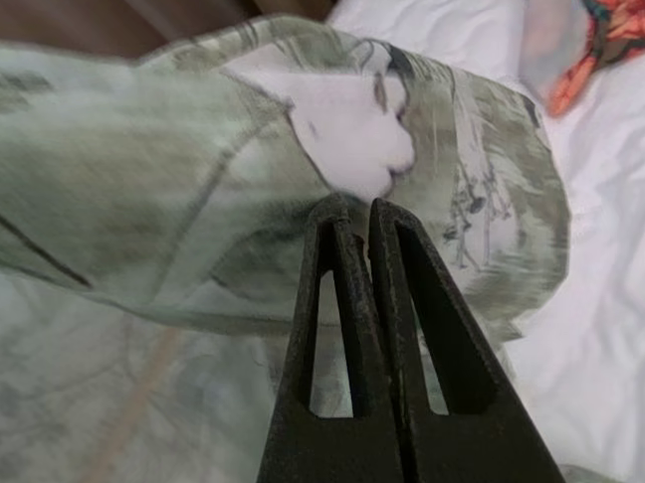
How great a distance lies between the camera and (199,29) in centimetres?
177.3

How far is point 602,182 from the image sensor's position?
2.335 ft

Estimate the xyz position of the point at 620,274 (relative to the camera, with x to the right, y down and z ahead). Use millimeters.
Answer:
(307, 34, 660)

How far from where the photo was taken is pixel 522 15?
85.7 centimetres

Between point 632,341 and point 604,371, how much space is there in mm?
40

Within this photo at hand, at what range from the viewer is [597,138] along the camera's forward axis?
736 mm

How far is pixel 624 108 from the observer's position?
2.413ft

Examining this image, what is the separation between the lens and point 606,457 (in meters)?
0.597

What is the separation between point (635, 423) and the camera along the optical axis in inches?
23.56

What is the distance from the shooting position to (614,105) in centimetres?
74.4

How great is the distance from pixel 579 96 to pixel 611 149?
0.284 feet

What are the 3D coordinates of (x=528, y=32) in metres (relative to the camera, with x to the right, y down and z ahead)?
(0.264, -0.271, 0.823)

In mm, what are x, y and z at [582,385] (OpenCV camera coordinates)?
(260, 144, 640)

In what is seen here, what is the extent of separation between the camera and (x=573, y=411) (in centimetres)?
63.3

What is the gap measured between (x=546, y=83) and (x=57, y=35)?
1.246 metres
